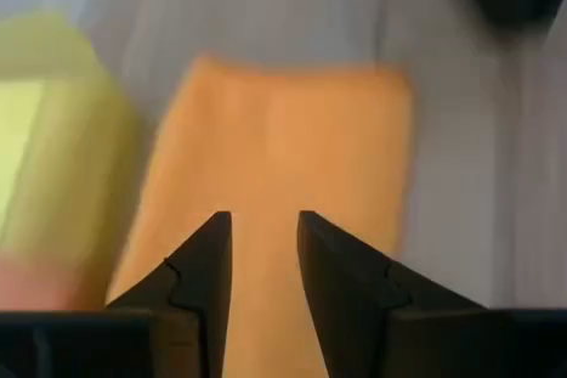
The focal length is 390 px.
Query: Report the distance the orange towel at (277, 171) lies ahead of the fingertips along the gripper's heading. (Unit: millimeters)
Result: 64 millimeters
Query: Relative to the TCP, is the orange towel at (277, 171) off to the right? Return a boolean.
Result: True
